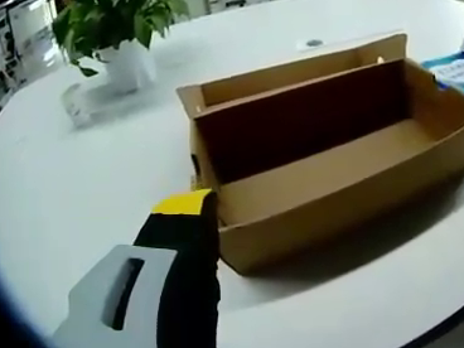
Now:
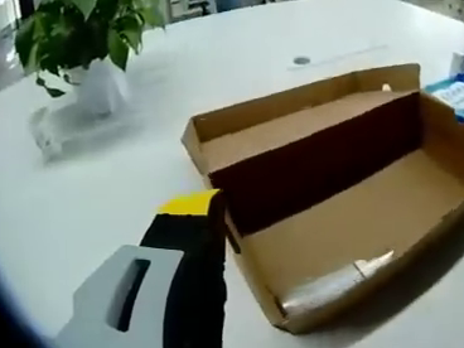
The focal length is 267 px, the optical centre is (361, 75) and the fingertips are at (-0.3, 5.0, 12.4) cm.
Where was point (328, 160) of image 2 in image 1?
[309, 118]
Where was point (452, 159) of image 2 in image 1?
[434, 125]
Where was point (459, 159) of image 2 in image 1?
[440, 125]
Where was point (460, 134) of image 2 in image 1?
[440, 100]
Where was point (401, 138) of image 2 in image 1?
[388, 105]
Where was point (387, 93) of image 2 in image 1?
[376, 63]
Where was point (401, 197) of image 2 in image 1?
[377, 151]
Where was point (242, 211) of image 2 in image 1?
[224, 159]
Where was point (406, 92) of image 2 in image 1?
[391, 60]
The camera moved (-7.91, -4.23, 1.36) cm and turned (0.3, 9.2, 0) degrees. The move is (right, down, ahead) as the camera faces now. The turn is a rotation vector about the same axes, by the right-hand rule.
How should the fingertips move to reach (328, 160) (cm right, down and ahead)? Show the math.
Same point in image 1: (309, 118)
Lens distortion: small
Without the rotation = (309, 118) rotated by (-0.3, -9.2, 0) degrees = (263, 121)
Shift in x = 263 − 328 = -65 px
Pixels from centre = 263 − 361 = -98 px
Depth = (focal length × move right − pixels from centre × move ahead) / shift = (267 × (-7.91) − (-98) × 1.36) / (-65) = (-2111.97 − (-133.28)) / (-65) = -1978.69 / (-65) = 30.4 cm
Right of the camera ≈ -3.9 cm
Down from the camera ≈ 10.2 cm
From the fingertips = (right, down, depth) − fingertips = (-3.9, 10.2, 30.4) − (-0.3, 5.0, 12.4) = (-3.6, 5.2, 18.0) cm
Between the fingers? no
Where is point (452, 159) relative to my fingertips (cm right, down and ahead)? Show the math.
Same point in image 1: (434, 125)
Lens distortion: noticeable, but triangulation still works here
Without the rotation = (434, 125) rotated by (-0.3, -9.2, 0) degrees = (390, 125)
Shift in x = 390 − 452 = -62 px
Pixels from centre = 390 − 361 = 29 px
Depth = (focal length × move right − pixels from centre × move ahead) / shift = (267 × (-7.91) − 29 × 1.36) / (-62) = (-2111.97 − 39.44) / (-62) = -2151.41 / (-62) = 34.7 cm
Right of the camera ≈ 12.8 cm
Down from the camera ≈ 11.8 cm
From the fingertips = (right, down, depth) − fingertips = (12.8, 11.8, 34.7) − (-0.3, 5.0, 12.4) = (13.1, 6.8, 22.3) cm
Between the fingers? no
